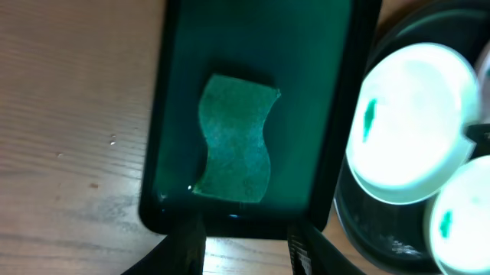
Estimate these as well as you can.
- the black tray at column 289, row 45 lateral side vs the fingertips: Right.
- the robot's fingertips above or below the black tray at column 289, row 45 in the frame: Below.
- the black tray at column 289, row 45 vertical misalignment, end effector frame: Up: 0.05 m.
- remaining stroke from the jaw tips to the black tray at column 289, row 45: 0.20 m.
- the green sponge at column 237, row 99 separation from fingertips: 0.15 m.
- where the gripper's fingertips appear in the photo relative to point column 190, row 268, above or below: Above.
